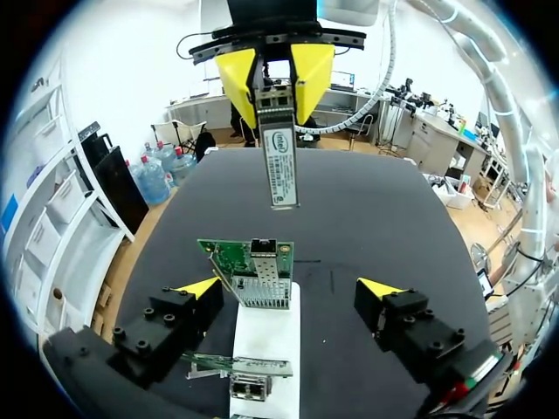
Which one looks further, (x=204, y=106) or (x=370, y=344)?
(x=204, y=106)

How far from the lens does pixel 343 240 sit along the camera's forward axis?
0.298m

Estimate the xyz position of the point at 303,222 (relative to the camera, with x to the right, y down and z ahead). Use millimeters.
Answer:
(27, 15, 325)

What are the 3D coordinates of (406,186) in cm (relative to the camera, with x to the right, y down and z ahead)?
(31.3, -7.2, 41.0)

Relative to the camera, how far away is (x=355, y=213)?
1.121ft

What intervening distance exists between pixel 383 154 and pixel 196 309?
2.615 meters

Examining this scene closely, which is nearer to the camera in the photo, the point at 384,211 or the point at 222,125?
the point at 384,211

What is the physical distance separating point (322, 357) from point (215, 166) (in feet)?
1.607

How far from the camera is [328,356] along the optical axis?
17.0cm

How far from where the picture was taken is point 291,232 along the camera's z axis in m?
0.309

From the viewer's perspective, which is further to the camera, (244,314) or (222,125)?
(222,125)

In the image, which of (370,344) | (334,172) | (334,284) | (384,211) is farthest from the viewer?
(334,172)

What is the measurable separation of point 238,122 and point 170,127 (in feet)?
2.431

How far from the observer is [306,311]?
0.708ft

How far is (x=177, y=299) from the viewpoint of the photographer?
64 millimetres

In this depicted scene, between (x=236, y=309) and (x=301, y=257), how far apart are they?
0.125 metres

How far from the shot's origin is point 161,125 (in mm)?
1433

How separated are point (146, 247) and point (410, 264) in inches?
19.12

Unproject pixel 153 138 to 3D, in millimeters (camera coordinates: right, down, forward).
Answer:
(-1696, -947, 1709)

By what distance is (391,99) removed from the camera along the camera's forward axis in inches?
67.37

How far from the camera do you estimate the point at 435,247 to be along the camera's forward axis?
27.6 cm

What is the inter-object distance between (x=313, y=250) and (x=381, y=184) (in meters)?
0.263

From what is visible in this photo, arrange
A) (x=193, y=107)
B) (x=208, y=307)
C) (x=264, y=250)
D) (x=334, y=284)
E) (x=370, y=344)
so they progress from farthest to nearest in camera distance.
(x=193, y=107)
(x=334, y=284)
(x=370, y=344)
(x=264, y=250)
(x=208, y=307)
